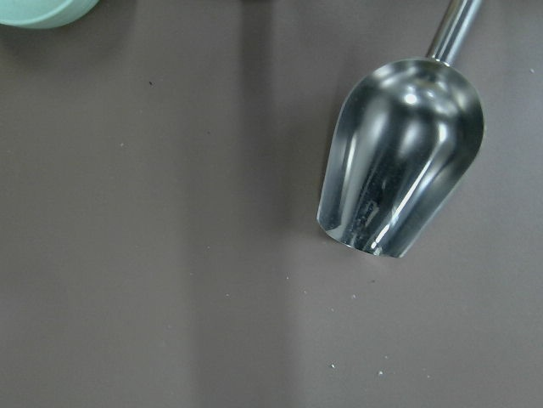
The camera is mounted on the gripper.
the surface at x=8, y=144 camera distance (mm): 357
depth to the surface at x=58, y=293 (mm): 362
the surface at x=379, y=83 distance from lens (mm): 274
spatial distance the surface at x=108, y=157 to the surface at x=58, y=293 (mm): 136
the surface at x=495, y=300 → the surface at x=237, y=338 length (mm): 215
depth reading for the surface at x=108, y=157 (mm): 345
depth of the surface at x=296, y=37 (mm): 316
